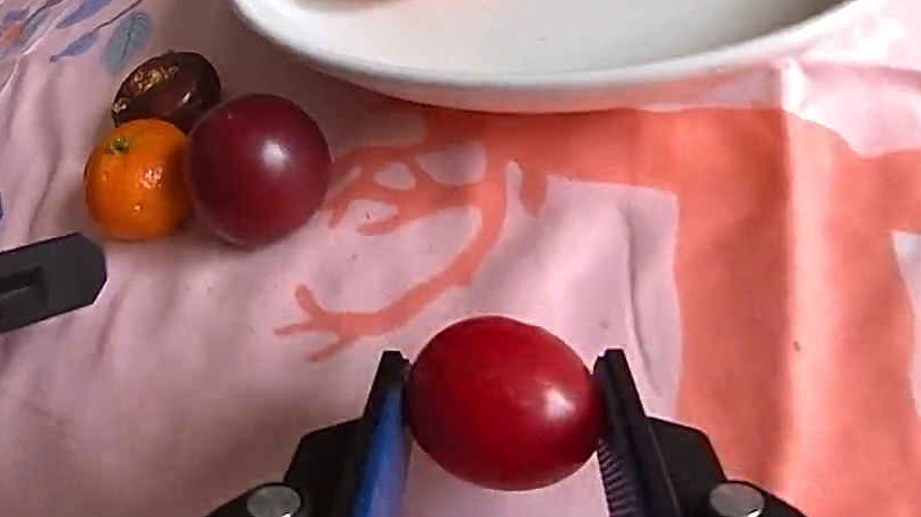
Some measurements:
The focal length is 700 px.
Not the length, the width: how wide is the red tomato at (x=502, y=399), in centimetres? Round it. 3
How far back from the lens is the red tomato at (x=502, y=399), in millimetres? 102
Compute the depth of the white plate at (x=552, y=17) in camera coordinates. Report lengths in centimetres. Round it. 21
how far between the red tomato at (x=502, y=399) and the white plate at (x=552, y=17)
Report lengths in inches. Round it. 5
